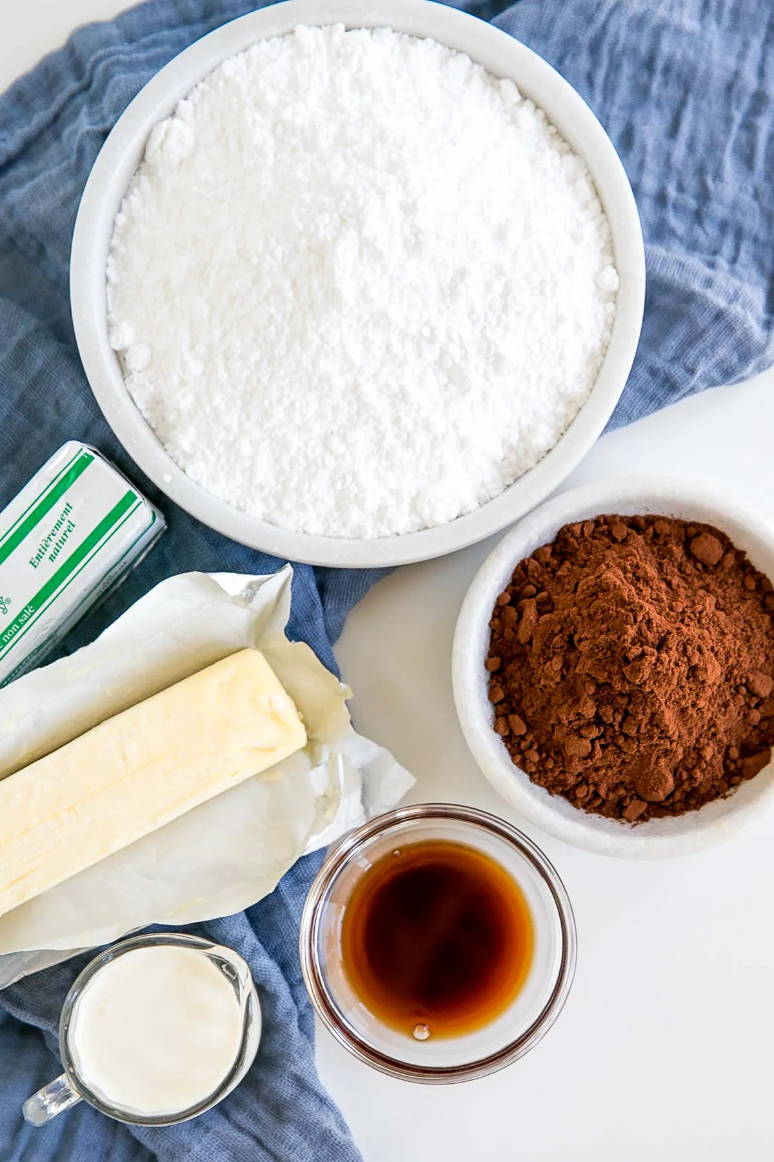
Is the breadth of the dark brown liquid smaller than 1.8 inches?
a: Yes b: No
b

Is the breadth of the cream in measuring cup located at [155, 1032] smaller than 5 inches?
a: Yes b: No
a

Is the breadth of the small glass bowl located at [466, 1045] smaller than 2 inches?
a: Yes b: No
b

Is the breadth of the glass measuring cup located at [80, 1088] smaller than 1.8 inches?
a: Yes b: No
b

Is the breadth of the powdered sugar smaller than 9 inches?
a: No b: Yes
b

